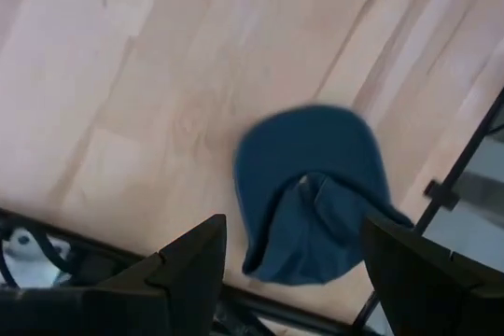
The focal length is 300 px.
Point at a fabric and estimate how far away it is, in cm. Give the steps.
Pixel: (310, 175)
Opposite edges: (244, 223), (381, 163)
Apparent size = √((381 - 244)² + (223 - 163)²) = 150 px
Real size ≈ 16.9 cm
Distance = focal length · real size / apparent size = 300 · 16.9 / 150 = 33.8 cm
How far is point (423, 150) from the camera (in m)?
0.406
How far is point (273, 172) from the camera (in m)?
0.340
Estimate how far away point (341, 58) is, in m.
0.345
